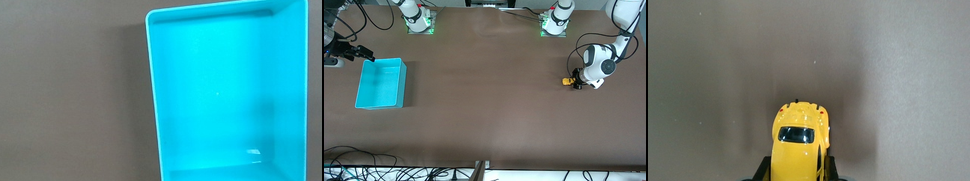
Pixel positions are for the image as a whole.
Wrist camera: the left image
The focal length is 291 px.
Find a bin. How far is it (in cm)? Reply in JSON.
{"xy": [230, 99], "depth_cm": 55.6}
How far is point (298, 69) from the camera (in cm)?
46.2
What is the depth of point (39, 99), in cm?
56.7
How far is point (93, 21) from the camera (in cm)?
53.5
